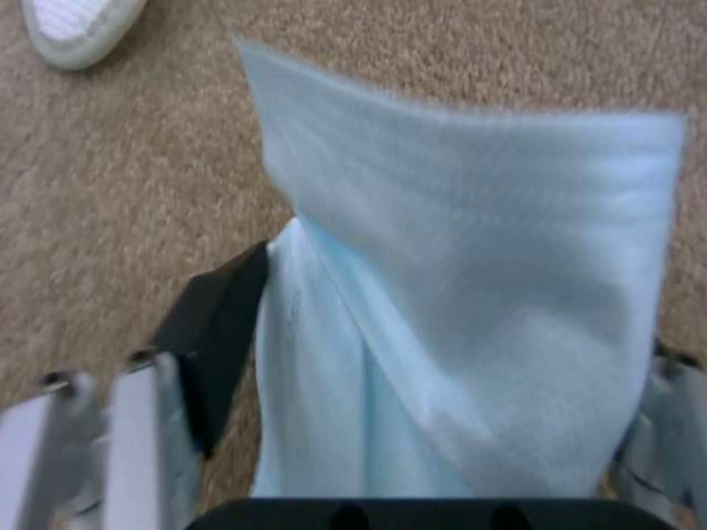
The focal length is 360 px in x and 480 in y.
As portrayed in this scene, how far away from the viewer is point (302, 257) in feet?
0.407

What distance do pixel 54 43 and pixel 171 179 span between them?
0.290 ft

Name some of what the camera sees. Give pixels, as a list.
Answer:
- bunched blue tissue [456,294]

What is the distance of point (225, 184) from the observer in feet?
0.433

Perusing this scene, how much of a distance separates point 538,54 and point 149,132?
15.7 centimetres

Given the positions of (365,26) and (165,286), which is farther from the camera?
(365,26)

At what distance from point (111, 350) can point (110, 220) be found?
39mm

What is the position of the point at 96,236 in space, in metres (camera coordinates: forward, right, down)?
(0.131, -0.096, -0.008)

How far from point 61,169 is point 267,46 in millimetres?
92

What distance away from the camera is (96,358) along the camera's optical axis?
0.116m

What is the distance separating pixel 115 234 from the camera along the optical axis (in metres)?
0.130

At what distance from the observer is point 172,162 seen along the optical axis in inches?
5.41

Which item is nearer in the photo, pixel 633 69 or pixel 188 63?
pixel 633 69

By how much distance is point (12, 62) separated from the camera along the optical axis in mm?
166

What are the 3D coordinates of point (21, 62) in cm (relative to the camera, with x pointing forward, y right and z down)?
(16.5, -15.6, -7.1)

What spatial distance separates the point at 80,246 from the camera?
0.130 metres

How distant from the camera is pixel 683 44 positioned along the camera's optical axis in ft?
0.425
